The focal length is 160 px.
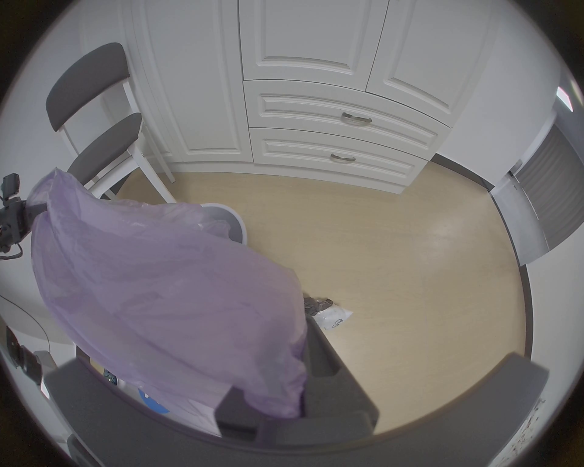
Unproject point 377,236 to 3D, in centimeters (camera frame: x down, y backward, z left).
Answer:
(1.0, -64.1, -37.8)

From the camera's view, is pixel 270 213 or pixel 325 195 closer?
pixel 270 213

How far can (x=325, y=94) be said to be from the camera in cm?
40.5

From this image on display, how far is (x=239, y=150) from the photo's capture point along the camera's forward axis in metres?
0.639

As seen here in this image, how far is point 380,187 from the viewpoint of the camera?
2.449 ft

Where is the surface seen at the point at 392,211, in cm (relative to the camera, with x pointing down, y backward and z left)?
(-11.3, -71.3, -51.1)

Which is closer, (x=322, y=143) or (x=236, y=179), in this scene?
(x=322, y=143)

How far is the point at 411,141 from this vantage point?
0.485 meters

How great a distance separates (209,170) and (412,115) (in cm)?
95.4

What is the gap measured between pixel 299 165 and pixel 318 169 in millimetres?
93

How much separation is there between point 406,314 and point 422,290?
138 mm

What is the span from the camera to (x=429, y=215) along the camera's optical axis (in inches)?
28.63

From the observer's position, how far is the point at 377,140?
1.715ft

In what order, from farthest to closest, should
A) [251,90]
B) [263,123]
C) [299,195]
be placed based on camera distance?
[299,195], [263,123], [251,90]

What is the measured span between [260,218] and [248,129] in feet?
1.213

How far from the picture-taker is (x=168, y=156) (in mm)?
658

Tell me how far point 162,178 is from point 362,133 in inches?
42.63

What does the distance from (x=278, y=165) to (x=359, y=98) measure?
44.4 cm

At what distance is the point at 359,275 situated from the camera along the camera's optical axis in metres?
0.558

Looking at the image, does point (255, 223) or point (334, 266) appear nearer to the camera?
point (334, 266)

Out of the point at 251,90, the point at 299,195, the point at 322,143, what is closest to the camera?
the point at 251,90

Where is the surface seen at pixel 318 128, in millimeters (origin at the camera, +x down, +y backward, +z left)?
(-396, -522, -101)

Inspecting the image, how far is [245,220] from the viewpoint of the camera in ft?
2.121
